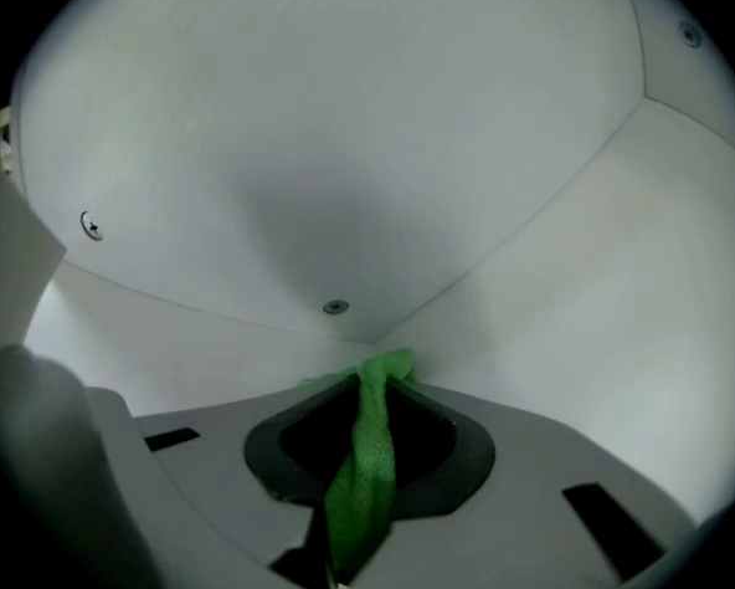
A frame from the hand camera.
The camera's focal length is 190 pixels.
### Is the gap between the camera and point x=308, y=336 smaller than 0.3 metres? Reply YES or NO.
YES

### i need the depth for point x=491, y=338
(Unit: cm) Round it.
9

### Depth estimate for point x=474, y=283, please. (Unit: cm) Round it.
11

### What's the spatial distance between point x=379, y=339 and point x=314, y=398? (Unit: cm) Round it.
8

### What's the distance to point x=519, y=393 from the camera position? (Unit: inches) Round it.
3

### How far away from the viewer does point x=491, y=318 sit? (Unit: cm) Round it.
9

